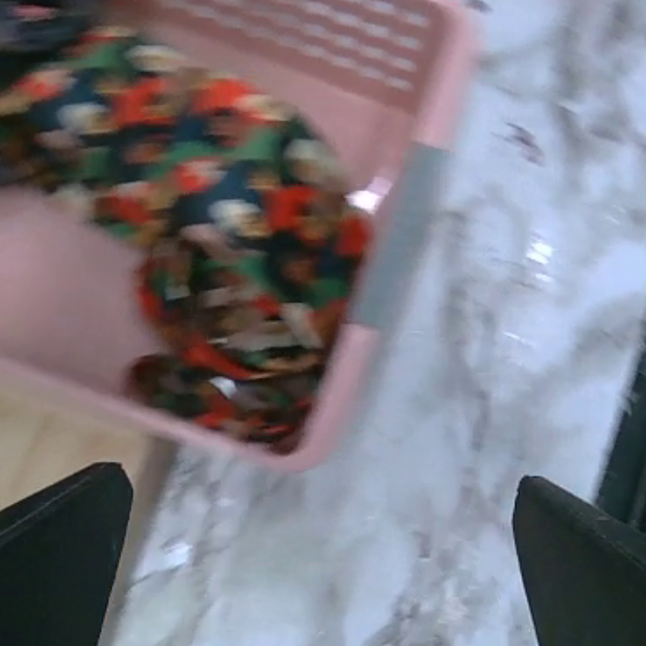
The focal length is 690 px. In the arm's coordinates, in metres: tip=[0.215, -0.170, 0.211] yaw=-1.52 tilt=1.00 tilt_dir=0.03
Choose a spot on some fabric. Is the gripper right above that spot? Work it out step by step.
Fabric: pixel (163, 147)
Going straight down, the gripper lands at: (318, 495)
Offset right in the image ≈ -0.061 m
Offset up in the image ≈ 0.139 m
Image right, in the arm's axes = (cos(yaw), sin(yaw)) = (cos(-1.52), sin(-1.52)) = (0.051, -0.999)
Image up, in the arm's axes = (-sin(yaw), cos(yaw)) = (0.999, 0.051)
Move = offset right × image right + offset up × image up = -0.061 × (0.051, -0.999) + 0.139 × (0.999, 0.051) = (0.136, 0.068) m
Target = tip + move = (0.215, -0.170) + (0.136, 0.068) = (0.351, -0.102) m
Distance to move = √(0.136² + 0.068²) = 0.152 m
Lined up (within 0.02 m)? 0.152 ≥ 0.02, so no
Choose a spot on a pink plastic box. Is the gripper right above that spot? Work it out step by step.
Pink plastic box: pixel (4, 287)
Going straight down, the gripper lands at: (318, 495)
Offset right in the image ≈ -0.160 m
Offset up in the image ≈ 0.106 m
Image right, in the arm's axes = (cos(yaw), sin(yaw)) = (cos(-1.52), sin(-1.52)) = (0.051, -0.999)
Image up, in the arm's axes = (-sin(yaw), cos(yaw)) = (0.999, 0.051)
Move = offset right × image right + offset up × image up = -0.160 × (0.051, -0.999) + 0.106 × (0.999, 0.051) = (0.098, 0.165) m
Target = tip + move = (0.215, -0.170) + (0.098, 0.165) = (0.313, -0.005) m
Distance to move = √(0.098² + 0.165²) = 0.192 m
Lined up (within 0.02 m)? 0.192 ≥ 0.02, so no
